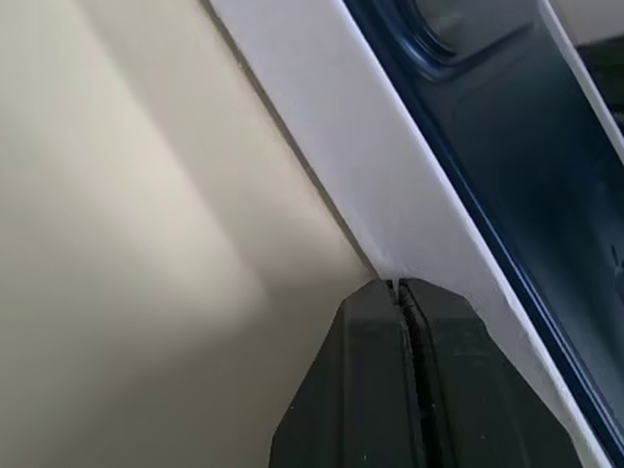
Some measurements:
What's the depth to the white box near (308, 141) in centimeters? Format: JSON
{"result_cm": 10.2}
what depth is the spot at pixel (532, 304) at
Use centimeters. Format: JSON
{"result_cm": 9.3}
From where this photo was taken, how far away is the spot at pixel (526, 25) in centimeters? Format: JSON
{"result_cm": 12.7}
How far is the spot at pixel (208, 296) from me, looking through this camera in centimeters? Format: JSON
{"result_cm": 9.1}
